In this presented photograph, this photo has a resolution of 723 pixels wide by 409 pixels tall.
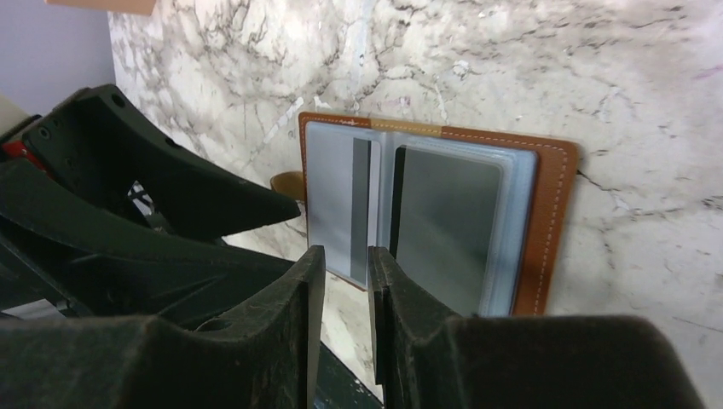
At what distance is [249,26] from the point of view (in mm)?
268

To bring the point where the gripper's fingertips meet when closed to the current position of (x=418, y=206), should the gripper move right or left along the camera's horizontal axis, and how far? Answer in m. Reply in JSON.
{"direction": "right", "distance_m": 0.033}

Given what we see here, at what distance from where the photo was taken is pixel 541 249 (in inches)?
5.68

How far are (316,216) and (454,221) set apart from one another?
0.344 ft

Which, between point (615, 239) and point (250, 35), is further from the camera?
point (250, 35)

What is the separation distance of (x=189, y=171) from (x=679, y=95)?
0.209 m

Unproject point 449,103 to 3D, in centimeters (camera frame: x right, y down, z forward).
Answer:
(3.8, -4.7, 16.6)

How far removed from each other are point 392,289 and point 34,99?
2.202 feet

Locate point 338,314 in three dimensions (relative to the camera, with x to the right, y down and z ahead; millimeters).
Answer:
(-18, 77, 264)

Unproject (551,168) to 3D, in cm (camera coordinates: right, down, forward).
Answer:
(7.0, -1.4, 13.7)

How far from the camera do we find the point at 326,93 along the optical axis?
22.3 cm

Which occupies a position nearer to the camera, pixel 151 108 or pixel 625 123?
pixel 625 123

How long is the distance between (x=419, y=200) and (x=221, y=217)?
0.388 ft

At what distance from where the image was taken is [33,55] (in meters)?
0.505

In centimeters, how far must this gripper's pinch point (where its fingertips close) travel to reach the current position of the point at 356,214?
6.4

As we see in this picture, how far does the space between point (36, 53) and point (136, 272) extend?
551 millimetres

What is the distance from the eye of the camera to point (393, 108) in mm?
189

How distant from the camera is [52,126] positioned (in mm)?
156

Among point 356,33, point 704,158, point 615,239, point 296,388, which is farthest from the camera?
point 356,33

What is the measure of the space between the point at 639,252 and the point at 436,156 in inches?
3.26

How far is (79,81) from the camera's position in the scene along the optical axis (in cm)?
55.2

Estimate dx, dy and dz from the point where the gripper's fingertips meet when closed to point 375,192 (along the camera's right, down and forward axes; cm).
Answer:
(1.3, -2.6, 4.8)

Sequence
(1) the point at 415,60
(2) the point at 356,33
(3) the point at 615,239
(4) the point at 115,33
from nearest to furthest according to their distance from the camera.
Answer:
(3) the point at 615,239, (1) the point at 415,60, (2) the point at 356,33, (4) the point at 115,33

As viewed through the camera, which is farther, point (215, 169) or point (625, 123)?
point (215, 169)

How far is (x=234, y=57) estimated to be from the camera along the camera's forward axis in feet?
0.957

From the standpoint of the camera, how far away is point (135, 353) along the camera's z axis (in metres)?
0.031

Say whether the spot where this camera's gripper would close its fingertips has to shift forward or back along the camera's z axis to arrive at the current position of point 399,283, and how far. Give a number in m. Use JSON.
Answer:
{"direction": "back", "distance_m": 0.048}
